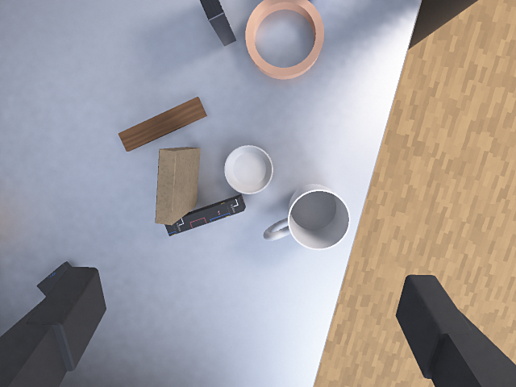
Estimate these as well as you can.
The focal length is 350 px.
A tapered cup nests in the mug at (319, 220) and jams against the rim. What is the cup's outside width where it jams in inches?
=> approximately 2.7 inches
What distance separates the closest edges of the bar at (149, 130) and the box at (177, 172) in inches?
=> approximately 1.0 inches
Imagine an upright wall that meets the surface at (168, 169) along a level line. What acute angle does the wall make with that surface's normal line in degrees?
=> approximately 0°
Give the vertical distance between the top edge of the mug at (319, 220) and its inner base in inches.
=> approximately 2.9 inches
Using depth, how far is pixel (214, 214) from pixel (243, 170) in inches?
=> approximately 2.8 inches
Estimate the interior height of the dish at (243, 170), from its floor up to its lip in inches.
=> approximately 0.5 inches
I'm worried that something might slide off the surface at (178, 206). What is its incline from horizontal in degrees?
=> approximately 90°
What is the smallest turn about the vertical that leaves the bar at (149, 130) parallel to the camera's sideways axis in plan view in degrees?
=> approximately 23°
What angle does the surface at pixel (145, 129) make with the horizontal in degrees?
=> approximately 0°
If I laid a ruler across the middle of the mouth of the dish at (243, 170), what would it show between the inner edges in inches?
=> approximately 2.4 inches
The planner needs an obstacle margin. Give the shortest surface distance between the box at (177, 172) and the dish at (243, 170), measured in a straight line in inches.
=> approximately 1.5 inches
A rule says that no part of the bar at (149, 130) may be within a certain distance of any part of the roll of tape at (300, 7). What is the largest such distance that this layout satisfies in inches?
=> approximately 3.3 inches
